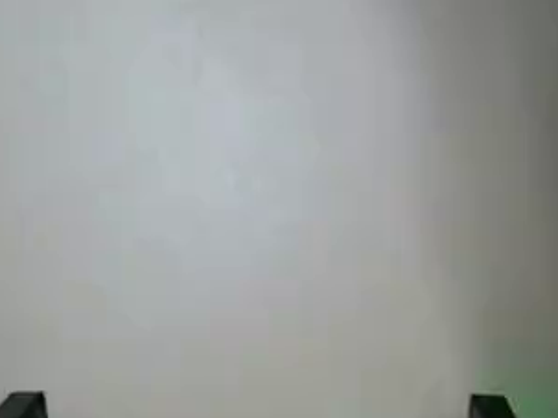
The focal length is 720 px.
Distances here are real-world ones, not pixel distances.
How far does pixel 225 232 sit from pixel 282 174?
0.235 feet

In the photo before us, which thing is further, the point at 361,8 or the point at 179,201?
the point at 179,201

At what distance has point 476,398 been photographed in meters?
0.133

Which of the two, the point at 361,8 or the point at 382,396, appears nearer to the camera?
the point at 361,8

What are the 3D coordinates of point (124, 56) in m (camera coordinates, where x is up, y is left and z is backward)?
(0.116, 0.117, -0.540)

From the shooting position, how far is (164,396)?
26.52 inches

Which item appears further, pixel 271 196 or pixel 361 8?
pixel 271 196

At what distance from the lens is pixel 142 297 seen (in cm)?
62.9

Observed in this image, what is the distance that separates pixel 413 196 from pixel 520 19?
0.533 feet

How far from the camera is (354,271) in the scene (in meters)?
0.618

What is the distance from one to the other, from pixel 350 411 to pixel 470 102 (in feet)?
1.028

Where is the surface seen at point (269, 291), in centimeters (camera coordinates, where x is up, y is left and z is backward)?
(-7.1, 0.7, -62.7)

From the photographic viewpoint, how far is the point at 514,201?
59.0 centimetres

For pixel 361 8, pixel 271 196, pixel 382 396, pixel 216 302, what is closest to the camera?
pixel 361 8

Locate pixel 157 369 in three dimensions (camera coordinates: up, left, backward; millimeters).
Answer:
(-145, 110, -661)

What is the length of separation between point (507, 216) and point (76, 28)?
37.7 centimetres

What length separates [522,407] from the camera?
2.230 ft

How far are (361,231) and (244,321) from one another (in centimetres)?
13.4

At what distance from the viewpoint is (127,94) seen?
0.553 meters

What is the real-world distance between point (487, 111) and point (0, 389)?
0.497 metres

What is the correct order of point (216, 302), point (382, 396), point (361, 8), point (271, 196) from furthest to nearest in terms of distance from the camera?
point (382, 396)
point (216, 302)
point (271, 196)
point (361, 8)

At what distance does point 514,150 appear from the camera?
57.1 centimetres

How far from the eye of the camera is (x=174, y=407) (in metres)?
0.679
